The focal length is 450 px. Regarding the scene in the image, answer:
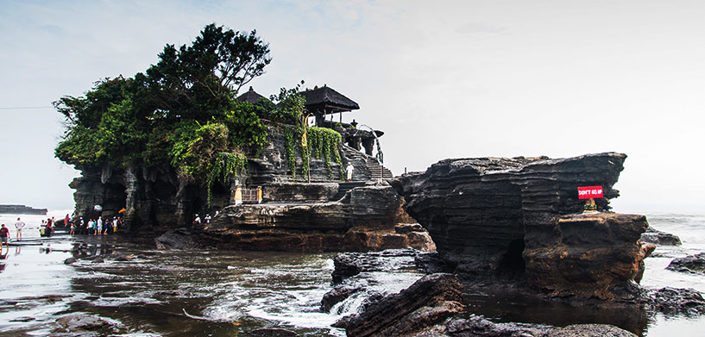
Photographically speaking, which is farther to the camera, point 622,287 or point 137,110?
point 137,110

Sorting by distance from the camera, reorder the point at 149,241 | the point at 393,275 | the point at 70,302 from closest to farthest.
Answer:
the point at 70,302 → the point at 393,275 → the point at 149,241

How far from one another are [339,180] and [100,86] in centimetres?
1752

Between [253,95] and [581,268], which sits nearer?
[581,268]

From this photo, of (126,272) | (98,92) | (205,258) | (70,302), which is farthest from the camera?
(98,92)

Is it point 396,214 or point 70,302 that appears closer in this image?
point 70,302

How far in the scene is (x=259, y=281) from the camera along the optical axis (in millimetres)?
12375

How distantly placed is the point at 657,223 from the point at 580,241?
38576 mm

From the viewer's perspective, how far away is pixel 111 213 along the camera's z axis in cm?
3159

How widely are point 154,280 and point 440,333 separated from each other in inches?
359

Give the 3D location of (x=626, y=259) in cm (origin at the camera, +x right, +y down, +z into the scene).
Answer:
(511, 171, 833)

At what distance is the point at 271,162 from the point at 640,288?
1972 cm

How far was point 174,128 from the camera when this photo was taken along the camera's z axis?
25281mm

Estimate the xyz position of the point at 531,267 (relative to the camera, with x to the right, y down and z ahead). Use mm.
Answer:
(3835, 2131, 9578)

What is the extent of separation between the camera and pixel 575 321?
731 cm

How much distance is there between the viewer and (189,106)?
2661 centimetres

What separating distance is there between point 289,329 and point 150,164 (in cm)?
2076

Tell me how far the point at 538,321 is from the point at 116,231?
29560mm

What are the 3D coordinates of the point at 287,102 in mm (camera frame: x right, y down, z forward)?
(-4175, -4287, 28781)

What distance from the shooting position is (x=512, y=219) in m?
10.8

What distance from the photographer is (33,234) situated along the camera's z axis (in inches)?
1187

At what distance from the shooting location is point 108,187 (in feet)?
102

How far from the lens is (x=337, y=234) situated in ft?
66.1
